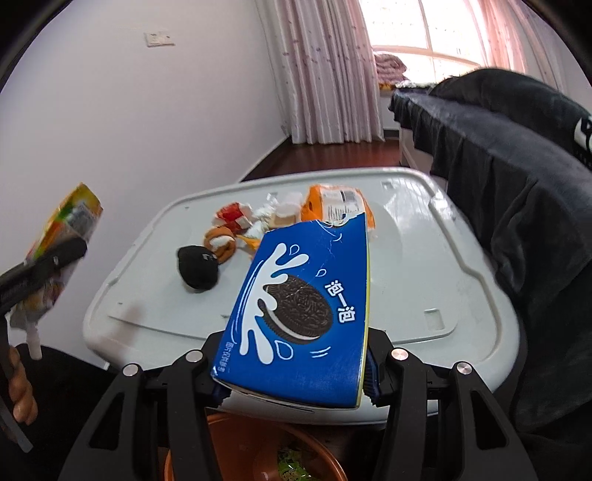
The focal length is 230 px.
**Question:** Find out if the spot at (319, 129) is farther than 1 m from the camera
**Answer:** Yes

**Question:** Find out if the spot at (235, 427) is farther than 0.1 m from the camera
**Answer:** Yes

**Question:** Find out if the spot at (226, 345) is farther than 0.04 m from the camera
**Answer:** Yes

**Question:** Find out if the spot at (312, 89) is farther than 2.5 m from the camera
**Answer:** No

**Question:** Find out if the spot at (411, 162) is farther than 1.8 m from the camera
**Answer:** No

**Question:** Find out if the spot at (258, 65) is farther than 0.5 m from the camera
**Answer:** Yes

